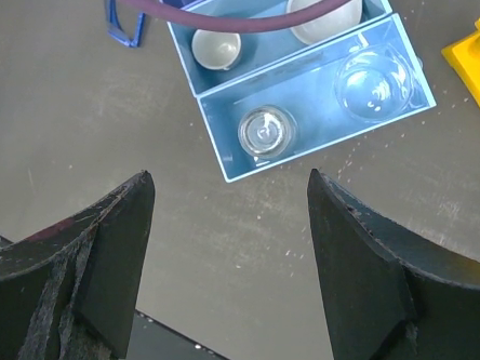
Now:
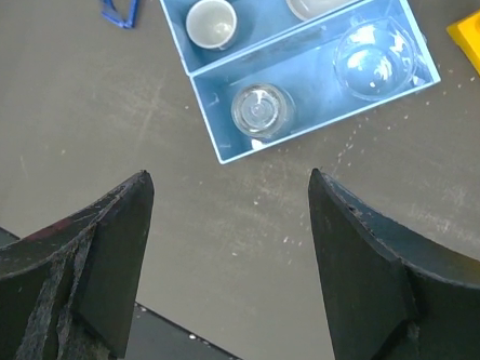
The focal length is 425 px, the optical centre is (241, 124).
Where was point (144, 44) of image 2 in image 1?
[150, 63]
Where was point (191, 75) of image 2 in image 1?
[198, 96]
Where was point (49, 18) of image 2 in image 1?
[56, 36]
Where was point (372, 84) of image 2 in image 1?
[370, 104]
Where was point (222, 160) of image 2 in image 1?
[228, 179]
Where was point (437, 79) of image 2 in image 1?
[432, 103]
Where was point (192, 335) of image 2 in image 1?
[198, 345]
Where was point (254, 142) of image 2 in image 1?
[259, 161]
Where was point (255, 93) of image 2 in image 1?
[261, 116]
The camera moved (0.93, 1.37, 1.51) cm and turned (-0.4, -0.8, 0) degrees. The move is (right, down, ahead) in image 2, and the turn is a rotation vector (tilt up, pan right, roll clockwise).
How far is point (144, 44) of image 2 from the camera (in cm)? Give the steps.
Match in image 1: (150, 63)
Lens distortion: small
With the camera's turn undone = (150, 63) rotated by (0.4, 0.8, 0) degrees = (156, 60)
Disparity in y = 60 - 44 = 16 px
Pixels from centre = 60 - 124 = -64 px
Depth = (focal length · move down - pixels from centre · move ahead) / disparity = (425 · 1.37 - (-64) · 1.51) / 16 = (582.25 - (-96.64)) / 16 = 678.89 / 16 = 42.4 cm
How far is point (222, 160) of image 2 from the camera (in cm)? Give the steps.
Match in image 1: (228, 179)
Lens distortion: small
With the camera's turn undone = (228, 179) rotated by (0.4, 0.8, 0) degrees = (234, 176)
Disparity in y = 176 - 160 = 16 px
Pixels from centre = 176 - 124 = 52 px
Depth = (focal length · move down - pixels from centre · move ahead) / disparity = (425 · 1.37 - 52 · 1.51) / 16 = (582.25 - 78.52) / 16 = 503.73 / 16 = 31.5 cm
